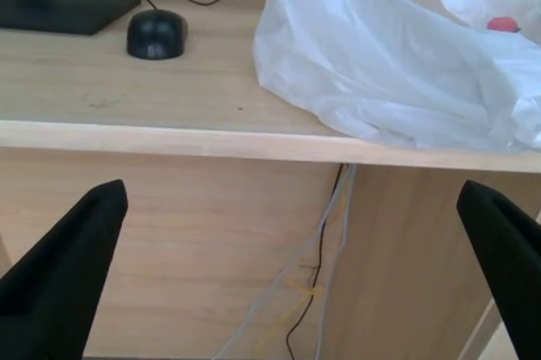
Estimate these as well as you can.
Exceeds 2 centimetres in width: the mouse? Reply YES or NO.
YES
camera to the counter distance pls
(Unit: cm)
28.8 centimetres
